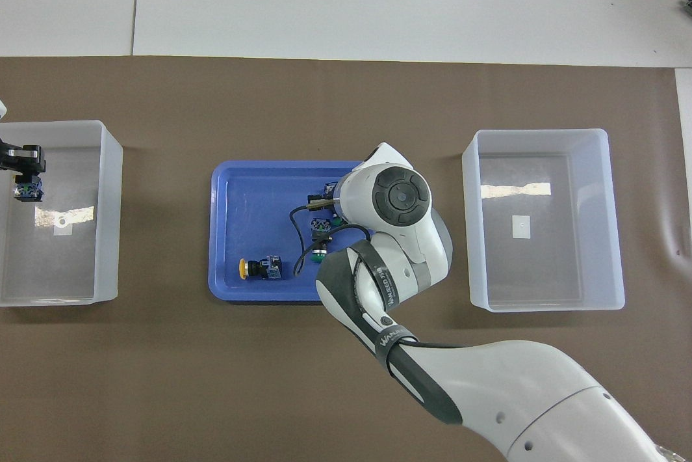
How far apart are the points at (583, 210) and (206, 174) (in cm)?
74.9
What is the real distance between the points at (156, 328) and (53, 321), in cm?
19.5
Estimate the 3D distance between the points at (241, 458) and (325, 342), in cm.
26.1
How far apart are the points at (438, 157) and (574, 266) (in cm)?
34.0
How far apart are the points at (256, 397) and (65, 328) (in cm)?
38.6
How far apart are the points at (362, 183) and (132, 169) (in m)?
0.55
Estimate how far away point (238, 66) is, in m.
0.93
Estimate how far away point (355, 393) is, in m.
0.84
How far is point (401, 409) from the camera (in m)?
0.84
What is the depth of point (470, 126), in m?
0.91
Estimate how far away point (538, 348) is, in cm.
42.8
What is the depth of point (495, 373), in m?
0.42
